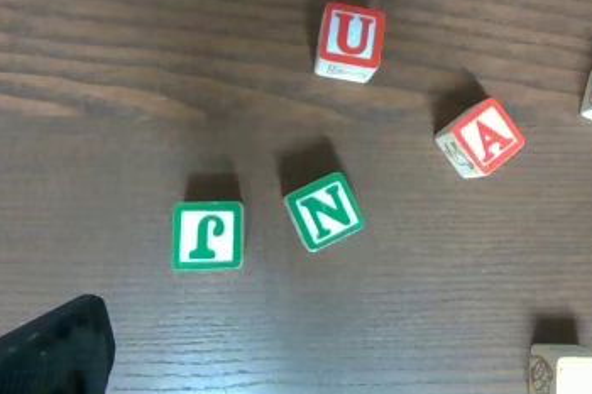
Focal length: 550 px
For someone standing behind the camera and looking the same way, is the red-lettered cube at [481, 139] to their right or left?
right
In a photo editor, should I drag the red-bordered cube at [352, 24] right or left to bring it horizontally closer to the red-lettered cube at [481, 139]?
right
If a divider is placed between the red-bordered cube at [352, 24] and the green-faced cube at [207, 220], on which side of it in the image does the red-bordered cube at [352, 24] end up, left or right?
right
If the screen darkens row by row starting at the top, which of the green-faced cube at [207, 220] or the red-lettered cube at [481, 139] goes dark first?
the red-lettered cube
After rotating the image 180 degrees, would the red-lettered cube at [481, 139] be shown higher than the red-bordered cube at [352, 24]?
yes
